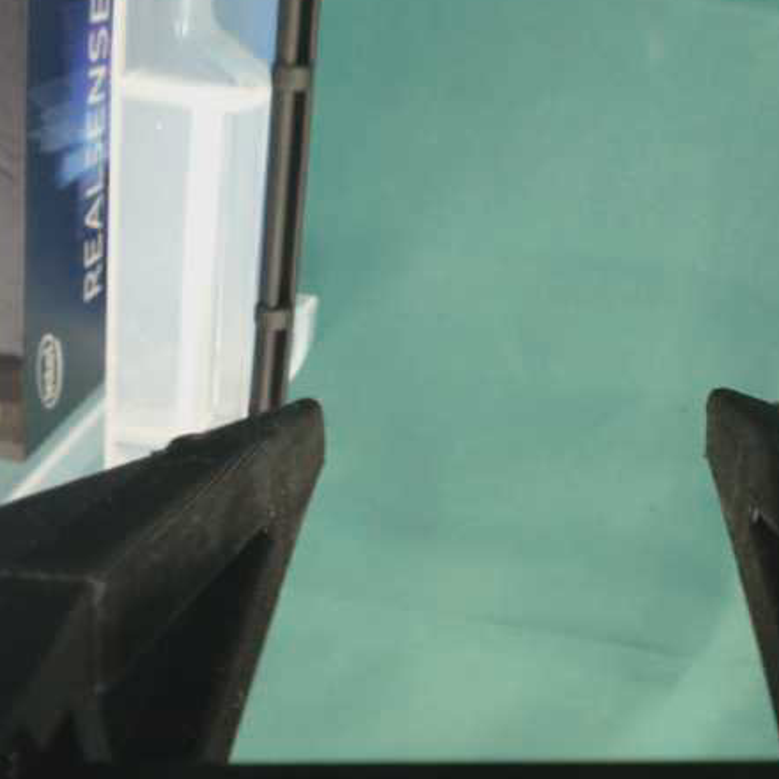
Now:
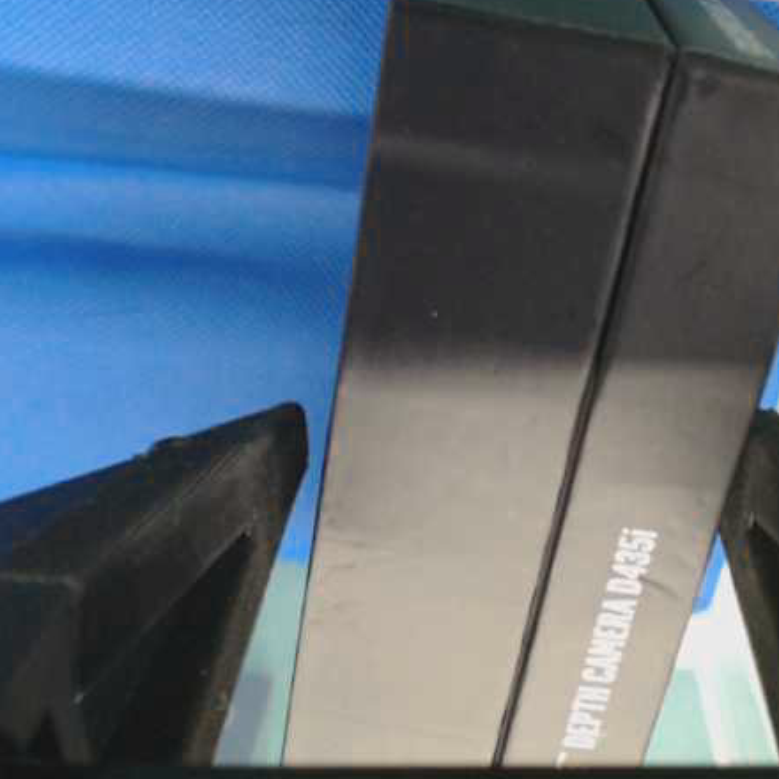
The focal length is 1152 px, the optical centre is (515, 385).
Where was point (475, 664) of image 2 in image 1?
out of view
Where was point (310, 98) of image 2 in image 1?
out of view
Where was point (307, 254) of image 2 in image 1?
out of view
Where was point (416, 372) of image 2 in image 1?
out of view
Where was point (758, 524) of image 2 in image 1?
on the gripper
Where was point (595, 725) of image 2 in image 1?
out of view
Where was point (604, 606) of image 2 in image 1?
out of view
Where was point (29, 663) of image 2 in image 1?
on the gripper
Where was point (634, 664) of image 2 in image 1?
out of view
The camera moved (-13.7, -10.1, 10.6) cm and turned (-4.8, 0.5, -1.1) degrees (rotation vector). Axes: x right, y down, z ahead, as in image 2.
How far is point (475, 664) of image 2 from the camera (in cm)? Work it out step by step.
In image 1: out of view, so can't triangulate
Depth by eye: about 15.8 cm
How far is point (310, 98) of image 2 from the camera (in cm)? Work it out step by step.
In image 1: out of view, so can't triangulate
Depth by eye: about 21.7 cm
